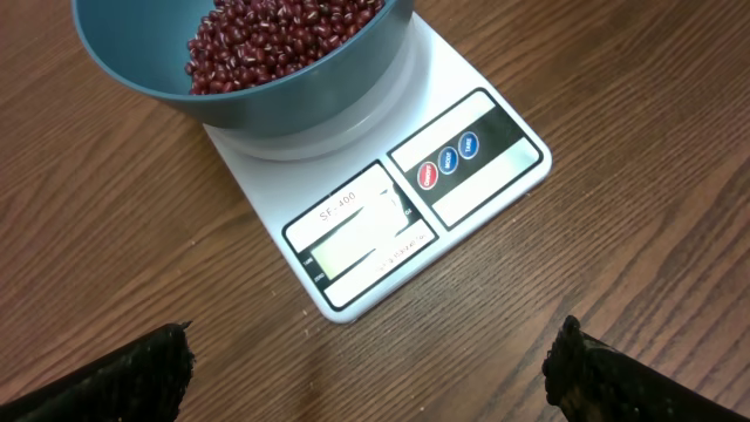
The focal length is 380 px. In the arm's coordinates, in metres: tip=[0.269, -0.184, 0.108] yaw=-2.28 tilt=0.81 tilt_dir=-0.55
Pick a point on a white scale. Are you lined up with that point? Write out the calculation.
White scale: pixel (370, 188)
Spot straight below the gripper: (408, 347)
Offset right in the picture: about -0.017 m
Offset up in the picture: about 0.083 m
Picture right, in the arm's axes = (cos(yaw), sin(yaw)) = (cos(-2.28), sin(-2.28)) = (-0.651, -0.759)
Picture up, in the arm's axes = (-sin(yaw), cos(yaw)) = (0.759, -0.651)
Move = offset right * picture right + offset up * picture up = -0.017 * (-0.651, -0.759) + 0.083 * (0.759, -0.651) = (0.074, -0.041) m
Target = tip + move = (0.269, -0.184) + (0.074, -0.041) = (0.343, -0.225) m
Distance to move = sqrt(0.074^2 + (-0.041)^2) = 0.085 m
Lined up (within 0.02 m)? 0.085 >= 0.02, so no
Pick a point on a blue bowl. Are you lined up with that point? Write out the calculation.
Blue bowl: pixel (136, 33)
Spot straight below the gripper: (408, 347)
Offset right in the picture: about -0.134 m
Offset up in the picture: about 0.154 m
Picture right, in the arm's axes = (cos(yaw), sin(yaw)) = (cos(-2.28), sin(-2.28)) = (-0.651, -0.759)
Picture up, in the arm's axes = (-sin(yaw), cos(yaw)) = (0.759, -0.651)
Move = offset right * picture right + offset up * picture up = -0.134 * (-0.651, -0.759) + 0.154 * (0.759, -0.651) = (0.204, 0.001) m
Target = tip + move = (0.269, -0.184) + (0.204, 0.001) = (0.473, -0.183) m
Distance to move = sqrt(0.204^2 + 0.001^2) = 0.204 m
Lined up (within 0.02 m)? 0.204 >= 0.02, so no
